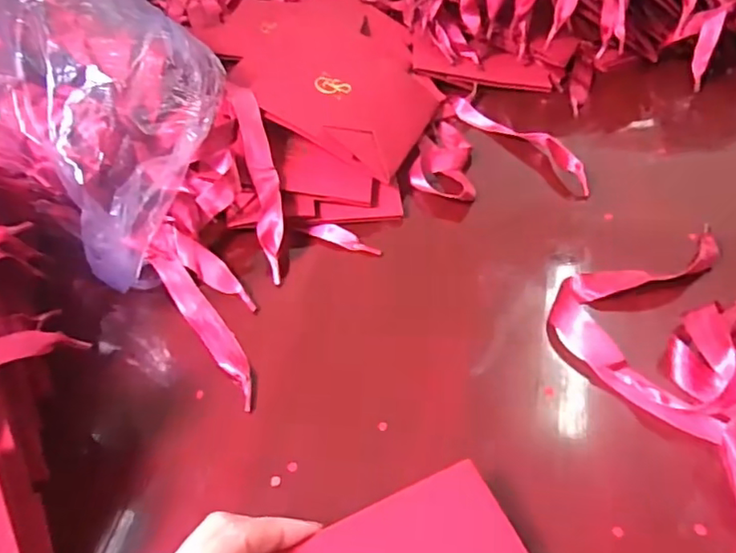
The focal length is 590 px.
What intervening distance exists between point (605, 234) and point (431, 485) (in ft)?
0.842

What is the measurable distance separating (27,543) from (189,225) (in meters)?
0.231

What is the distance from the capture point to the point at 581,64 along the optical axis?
2.032 feet

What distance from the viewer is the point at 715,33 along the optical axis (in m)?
0.586

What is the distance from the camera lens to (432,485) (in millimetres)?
303

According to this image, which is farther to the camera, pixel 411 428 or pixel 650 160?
pixel 650 160

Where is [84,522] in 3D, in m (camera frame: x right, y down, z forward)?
(-0.172, 0.149, 0.354)

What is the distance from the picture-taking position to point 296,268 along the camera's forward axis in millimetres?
440

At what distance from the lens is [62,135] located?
34.6 centimetres

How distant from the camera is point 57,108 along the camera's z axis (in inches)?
13.89

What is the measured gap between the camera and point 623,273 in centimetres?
42.1

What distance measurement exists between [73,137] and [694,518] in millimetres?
401

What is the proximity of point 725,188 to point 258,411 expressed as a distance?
409 mm

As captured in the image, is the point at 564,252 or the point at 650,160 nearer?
the point at 564,252

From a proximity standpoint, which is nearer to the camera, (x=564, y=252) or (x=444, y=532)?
(x=444, y=532)

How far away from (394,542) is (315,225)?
9.75 inches

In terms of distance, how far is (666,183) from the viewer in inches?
20.19

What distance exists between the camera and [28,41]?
0.357 m

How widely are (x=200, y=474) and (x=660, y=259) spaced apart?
347mm

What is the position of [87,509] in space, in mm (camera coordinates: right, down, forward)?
(-171, 141, 354)

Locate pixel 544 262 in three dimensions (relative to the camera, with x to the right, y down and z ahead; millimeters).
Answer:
(127, -11, 442)

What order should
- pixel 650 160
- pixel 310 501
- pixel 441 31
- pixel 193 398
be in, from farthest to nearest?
1. pixel 441 31
2. pixel 650 160
3. pixel 193 398
4. pixel 310 501

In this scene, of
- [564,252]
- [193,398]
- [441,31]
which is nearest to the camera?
[193,398]
